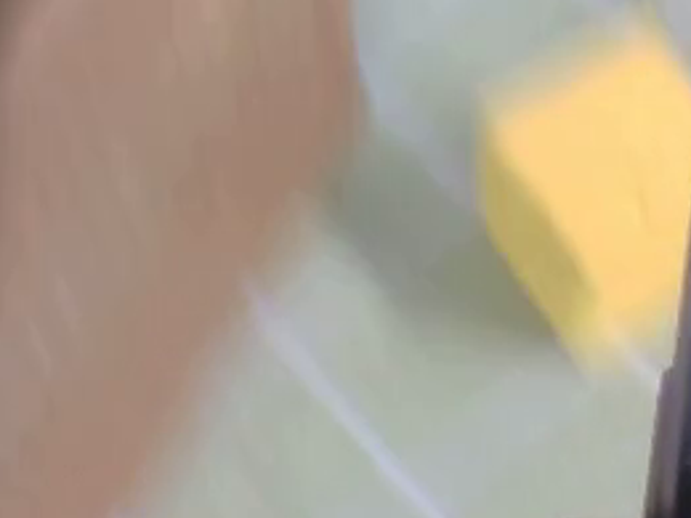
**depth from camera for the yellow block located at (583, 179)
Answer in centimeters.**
Depth: 30.4 cm.

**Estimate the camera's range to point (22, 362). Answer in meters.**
Point (22, 362) sits about 0.233 m away.

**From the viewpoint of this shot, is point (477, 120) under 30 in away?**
Yes

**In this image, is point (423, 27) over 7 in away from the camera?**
Yes

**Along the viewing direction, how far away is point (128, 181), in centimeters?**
Depth: 24.4 cm.

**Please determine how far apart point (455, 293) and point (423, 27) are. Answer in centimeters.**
Roughly 6.3 cm.

